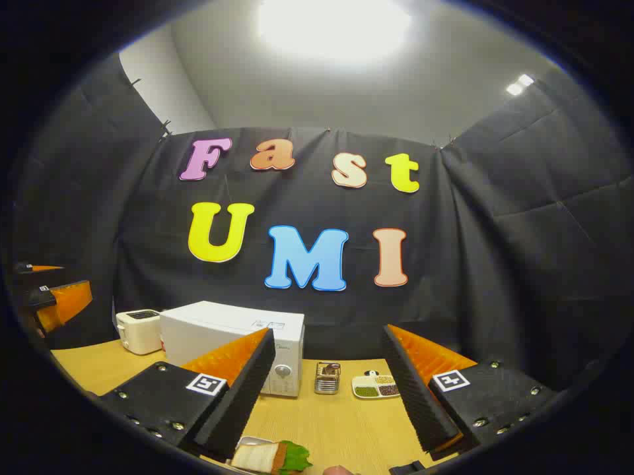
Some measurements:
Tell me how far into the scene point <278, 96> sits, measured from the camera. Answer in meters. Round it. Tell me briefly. The distance between the lens and point <278, 96> is 1.90 m.
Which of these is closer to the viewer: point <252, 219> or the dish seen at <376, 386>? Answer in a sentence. Between the dish seen at <376, 386> and point <252, 219>, the nearer to the camera turns out to be the dish seen at <376, 386>.
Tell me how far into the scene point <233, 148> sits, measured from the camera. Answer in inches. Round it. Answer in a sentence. The estimated depth of point <233, 148> from the camera is 41 in.
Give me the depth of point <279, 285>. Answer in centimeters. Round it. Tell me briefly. Point <279, 285> has a depth from the camera of 85 cm.
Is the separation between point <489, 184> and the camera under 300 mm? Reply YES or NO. NO
